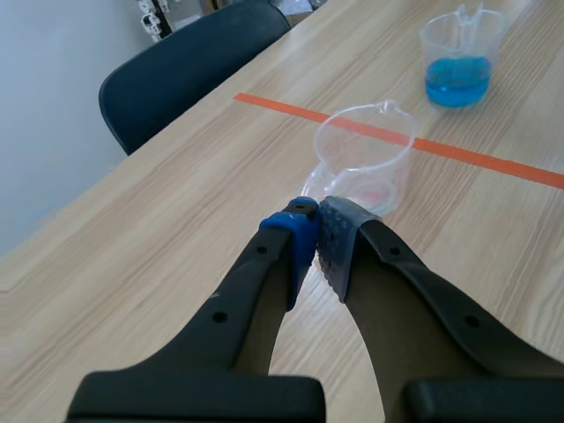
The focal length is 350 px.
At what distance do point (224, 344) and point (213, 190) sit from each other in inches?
16.06

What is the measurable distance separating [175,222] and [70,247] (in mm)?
151

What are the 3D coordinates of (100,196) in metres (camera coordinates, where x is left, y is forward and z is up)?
(0.275, 0.512, 0.032)

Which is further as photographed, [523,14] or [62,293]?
[523,14]

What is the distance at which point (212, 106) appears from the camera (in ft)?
1.98

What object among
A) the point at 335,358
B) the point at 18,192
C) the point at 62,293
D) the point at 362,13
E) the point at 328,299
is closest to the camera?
the point at 335,358

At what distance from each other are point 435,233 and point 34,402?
0.41 meters

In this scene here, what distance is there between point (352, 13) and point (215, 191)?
0.53 metres

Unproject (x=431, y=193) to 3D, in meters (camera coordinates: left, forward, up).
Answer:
(-0.156, 0.368, 0.026)

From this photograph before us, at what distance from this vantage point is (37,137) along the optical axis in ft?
4.95

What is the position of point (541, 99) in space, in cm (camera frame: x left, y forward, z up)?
(-31.4, 42.0, 14.5)

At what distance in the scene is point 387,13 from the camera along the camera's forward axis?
67.7 cm

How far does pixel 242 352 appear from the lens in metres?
0.06

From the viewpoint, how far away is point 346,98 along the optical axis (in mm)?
521

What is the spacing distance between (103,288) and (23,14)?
1.65 meters

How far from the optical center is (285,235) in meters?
0.10

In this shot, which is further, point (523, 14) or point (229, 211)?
point (523, 14)

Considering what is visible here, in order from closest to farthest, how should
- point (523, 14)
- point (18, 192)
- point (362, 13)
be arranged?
1. point (523, 14)
2. point (362, 13)
3. point (18, 192)

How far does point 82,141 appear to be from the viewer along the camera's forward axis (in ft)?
5.45

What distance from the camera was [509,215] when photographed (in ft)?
1.08

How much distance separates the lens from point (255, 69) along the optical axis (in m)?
0.66

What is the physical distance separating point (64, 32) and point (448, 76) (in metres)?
1.75
